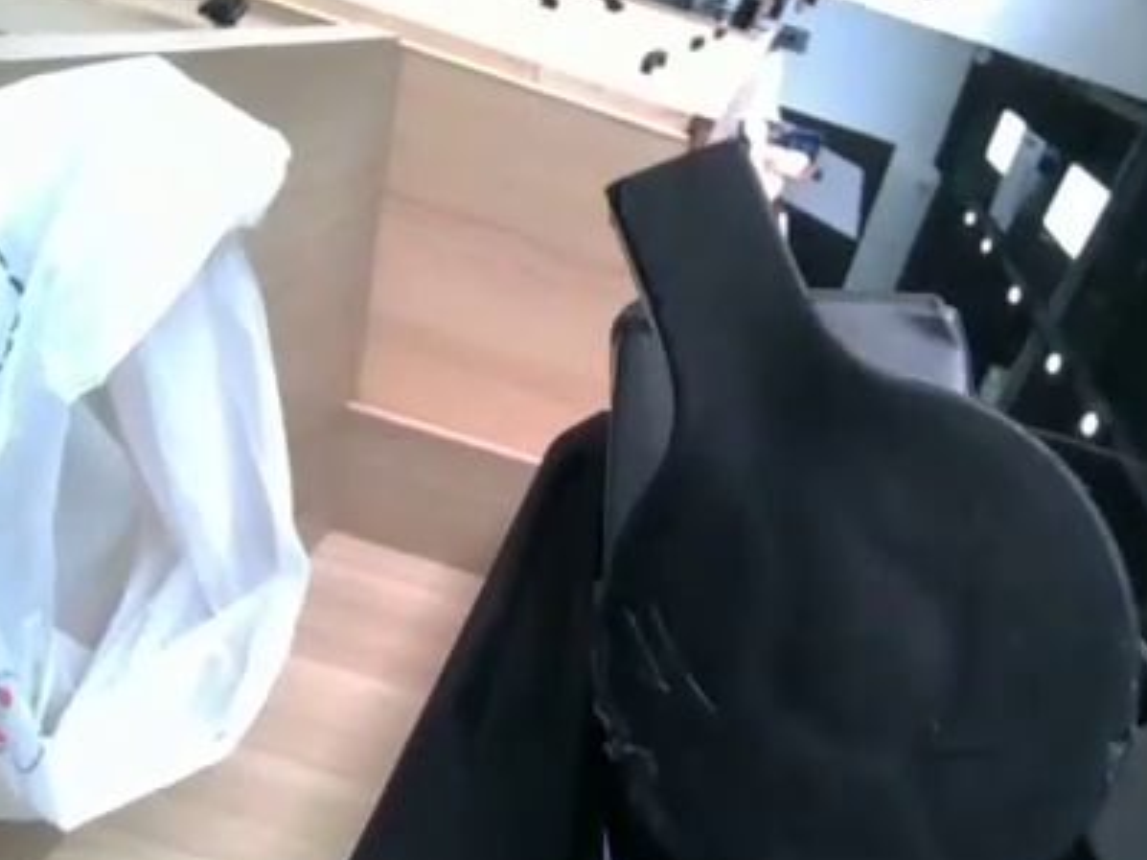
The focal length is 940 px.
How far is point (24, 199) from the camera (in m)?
0.317
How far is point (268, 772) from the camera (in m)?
0.671
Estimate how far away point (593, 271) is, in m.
0.809
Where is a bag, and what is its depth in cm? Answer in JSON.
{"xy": [44, 461], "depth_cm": 32.6}
